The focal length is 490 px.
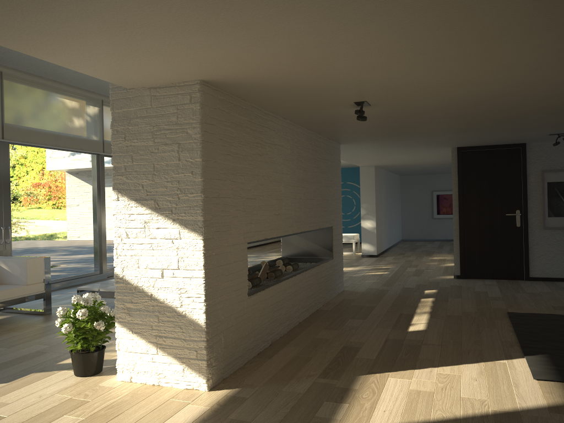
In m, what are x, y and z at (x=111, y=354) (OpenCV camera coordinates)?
(-1.35, 1.19, 3.88)

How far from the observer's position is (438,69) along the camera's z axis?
9.70 feet

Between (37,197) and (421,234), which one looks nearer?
(37,197)

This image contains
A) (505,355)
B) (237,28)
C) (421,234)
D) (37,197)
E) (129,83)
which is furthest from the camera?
(421,234)

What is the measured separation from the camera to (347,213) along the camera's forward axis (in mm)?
14066

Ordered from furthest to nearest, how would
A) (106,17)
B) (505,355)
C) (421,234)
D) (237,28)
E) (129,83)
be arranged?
(421,234) > (505,355) > (129,83) > (237,28) > (106,17)

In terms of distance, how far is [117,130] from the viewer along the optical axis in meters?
3.28

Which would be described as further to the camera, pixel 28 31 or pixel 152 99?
pixel 152 99

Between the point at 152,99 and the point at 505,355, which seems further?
the point at 505,355

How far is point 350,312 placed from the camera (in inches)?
205

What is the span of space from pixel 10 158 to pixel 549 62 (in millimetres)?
6313

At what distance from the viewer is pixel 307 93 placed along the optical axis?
11.5ft

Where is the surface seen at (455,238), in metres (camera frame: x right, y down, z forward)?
(2.58, 0.50, 7.26)

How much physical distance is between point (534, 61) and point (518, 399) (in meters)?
1.96

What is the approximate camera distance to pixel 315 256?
20.2ft

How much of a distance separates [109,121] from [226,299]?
19.3ft

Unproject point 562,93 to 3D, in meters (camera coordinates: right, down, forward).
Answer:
(2.13, -0.85, 3.71)

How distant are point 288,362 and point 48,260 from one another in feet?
10.8

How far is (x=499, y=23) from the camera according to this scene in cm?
222

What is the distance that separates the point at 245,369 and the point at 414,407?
1221 millimetres

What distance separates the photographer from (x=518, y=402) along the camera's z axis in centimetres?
278

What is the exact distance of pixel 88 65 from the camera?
270 centimetres

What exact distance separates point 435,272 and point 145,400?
19.6 ft
